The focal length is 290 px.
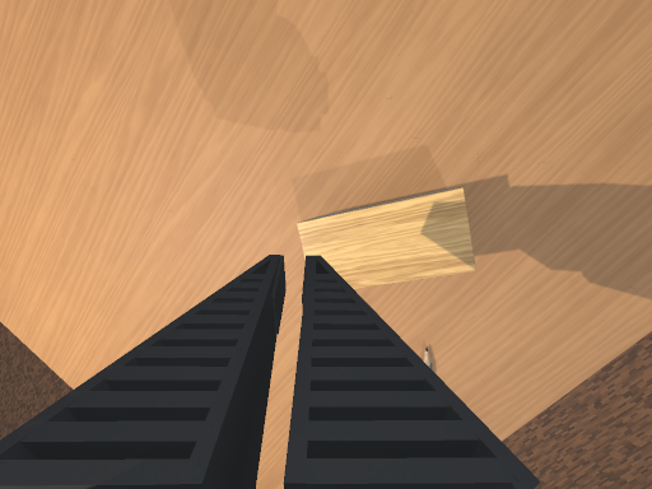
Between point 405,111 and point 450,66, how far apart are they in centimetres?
4.0

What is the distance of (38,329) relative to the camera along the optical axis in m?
0.338

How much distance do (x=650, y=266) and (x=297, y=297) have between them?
25.9cm

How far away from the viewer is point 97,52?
25.9 cm

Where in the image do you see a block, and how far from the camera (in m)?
(395,240), 0.183 m

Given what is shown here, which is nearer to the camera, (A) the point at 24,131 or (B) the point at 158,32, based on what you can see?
(B) the point at 158,32

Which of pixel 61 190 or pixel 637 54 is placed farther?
pixel 61 190

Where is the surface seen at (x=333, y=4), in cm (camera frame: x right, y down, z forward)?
(0.5, -17.7, 21.1)

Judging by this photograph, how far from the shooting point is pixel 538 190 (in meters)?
0.203

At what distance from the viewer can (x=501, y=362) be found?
22.9 cm

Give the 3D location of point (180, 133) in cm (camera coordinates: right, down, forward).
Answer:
(-13.0, -10.0, 25.5)

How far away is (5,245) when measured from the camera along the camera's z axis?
0.326 m

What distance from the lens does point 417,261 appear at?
182mm

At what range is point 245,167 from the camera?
24.8 cm

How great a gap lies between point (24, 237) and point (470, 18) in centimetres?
47.4

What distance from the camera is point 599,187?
195 millimetres

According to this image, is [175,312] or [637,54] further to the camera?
[175,312]

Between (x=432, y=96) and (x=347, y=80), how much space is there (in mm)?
64
